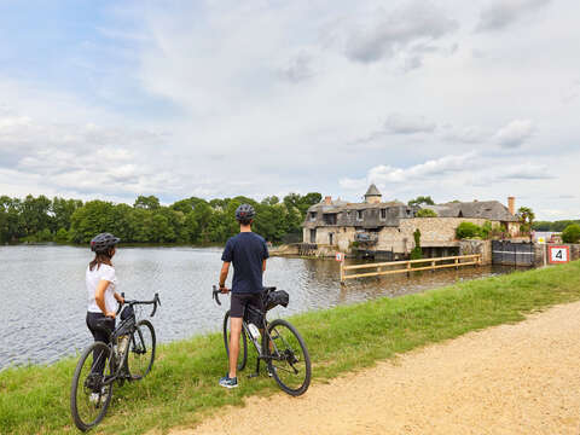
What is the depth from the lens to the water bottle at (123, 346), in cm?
522.7
